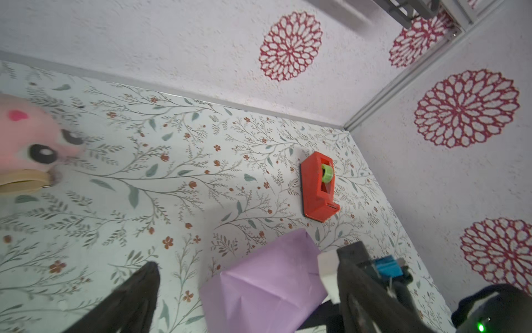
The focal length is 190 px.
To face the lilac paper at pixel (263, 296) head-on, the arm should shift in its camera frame down.
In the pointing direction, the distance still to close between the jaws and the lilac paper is 54 mm.
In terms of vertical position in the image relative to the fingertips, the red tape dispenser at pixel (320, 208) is further up.
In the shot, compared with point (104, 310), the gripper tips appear higher.
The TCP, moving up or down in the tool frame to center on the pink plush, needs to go 7 mm up.
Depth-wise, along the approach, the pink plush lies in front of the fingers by 159 mm.
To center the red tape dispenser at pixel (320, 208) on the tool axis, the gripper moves 161 mm to the right and 183 mm down.
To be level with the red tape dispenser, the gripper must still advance 268 mm.
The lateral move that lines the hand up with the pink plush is 263 mm to the left.
